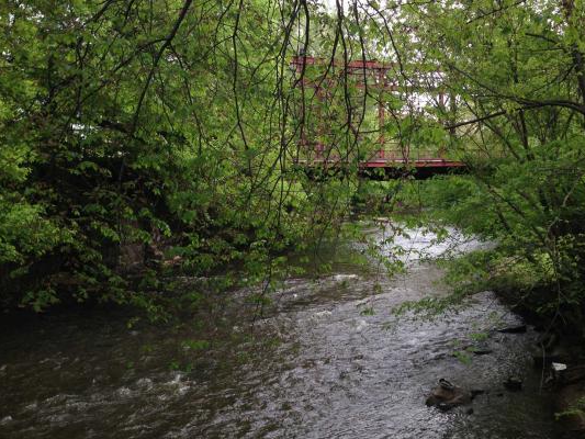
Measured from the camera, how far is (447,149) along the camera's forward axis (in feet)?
12.9

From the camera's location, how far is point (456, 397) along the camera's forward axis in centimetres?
787

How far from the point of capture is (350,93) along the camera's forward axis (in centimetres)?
356

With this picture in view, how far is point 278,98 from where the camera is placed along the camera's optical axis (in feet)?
11.6

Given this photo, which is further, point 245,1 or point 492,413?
point 492,413

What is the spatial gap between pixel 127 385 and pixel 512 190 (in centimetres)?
659

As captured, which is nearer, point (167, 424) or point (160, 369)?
point (167, 424)

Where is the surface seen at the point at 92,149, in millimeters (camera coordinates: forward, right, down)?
(6072, -2224, -776)

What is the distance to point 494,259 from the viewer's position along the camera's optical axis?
7870 mm

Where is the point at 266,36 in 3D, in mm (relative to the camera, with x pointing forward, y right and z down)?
(4957, -239, -1660)

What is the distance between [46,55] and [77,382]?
6.85 meters

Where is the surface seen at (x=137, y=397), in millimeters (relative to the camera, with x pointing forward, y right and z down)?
(8357, -2371, 2732)

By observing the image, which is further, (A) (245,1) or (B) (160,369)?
(B) (160,369)

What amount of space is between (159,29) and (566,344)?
791 centimetres

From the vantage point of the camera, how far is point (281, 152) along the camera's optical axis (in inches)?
118

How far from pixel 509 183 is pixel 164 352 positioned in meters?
6.68

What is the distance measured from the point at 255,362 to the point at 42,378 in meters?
3.56

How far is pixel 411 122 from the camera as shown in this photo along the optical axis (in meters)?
3.38

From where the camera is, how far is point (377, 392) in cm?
842

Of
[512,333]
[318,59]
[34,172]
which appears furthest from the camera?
[34,172]

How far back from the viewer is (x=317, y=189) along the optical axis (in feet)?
12.4

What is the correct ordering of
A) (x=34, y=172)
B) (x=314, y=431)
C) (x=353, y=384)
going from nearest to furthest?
(x=314, y=431) → (x=353, y=384) → (x=34, y=172)

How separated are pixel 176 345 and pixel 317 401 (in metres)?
3.43
